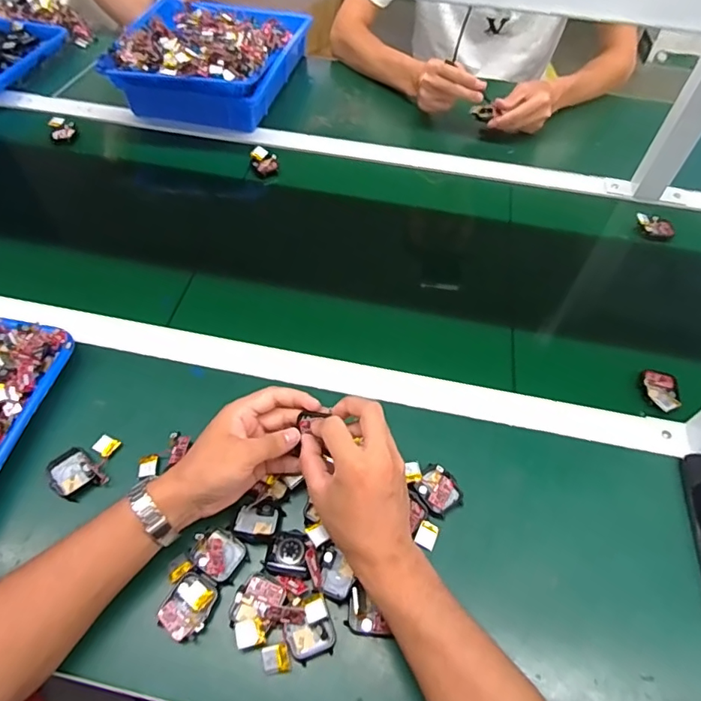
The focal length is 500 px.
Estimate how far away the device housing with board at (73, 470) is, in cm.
48.2
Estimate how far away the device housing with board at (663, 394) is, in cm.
56.0
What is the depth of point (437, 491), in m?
0.472
